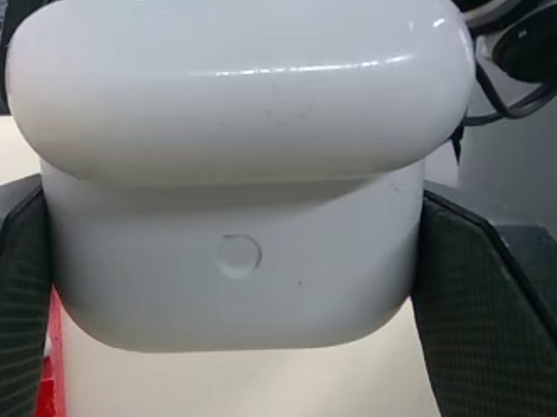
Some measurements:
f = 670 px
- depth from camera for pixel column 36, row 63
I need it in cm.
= 7.2
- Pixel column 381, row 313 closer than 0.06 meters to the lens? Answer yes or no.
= No.
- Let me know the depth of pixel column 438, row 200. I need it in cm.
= 9.5
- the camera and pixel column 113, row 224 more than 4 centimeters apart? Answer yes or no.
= Yes.
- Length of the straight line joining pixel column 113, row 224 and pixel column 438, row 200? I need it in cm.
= 4.4
